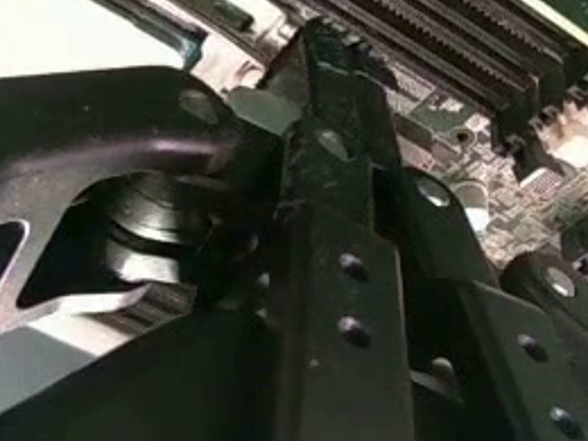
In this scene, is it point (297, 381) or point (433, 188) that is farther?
point (433, 188)

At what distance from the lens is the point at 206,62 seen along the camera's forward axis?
179 mm

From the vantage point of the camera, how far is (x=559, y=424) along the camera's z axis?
0.280ft

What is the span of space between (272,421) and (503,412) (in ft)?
0.078

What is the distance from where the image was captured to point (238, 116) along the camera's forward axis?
12.1 centimetres

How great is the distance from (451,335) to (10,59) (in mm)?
121

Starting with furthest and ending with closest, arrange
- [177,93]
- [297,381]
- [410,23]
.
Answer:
[410,23] > [177,93] > [297,381]

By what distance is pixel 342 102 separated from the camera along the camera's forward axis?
0.436 ft

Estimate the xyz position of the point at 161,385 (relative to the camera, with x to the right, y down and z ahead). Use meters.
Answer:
(-0.011, 0.014, 0.076)

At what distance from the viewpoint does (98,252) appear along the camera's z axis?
10.8cm

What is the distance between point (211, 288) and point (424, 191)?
33 millimetres

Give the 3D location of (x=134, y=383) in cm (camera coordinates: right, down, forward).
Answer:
(-1.3, 1.3, 7.5)

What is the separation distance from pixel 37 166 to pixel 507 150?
0.363 ft

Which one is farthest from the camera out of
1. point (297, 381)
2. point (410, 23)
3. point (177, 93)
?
point (410, 23)

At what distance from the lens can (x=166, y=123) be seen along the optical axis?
0.103 metres

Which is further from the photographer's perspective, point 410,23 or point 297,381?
point 410,23

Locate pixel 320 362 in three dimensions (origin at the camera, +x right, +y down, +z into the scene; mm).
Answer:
(2, 12, 77)

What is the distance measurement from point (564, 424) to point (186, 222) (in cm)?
4.9

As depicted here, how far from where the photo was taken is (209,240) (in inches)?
4.45

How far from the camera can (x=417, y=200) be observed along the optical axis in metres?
0.120

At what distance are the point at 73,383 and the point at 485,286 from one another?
0.048 meters

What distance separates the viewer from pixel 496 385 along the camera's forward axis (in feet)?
0.281
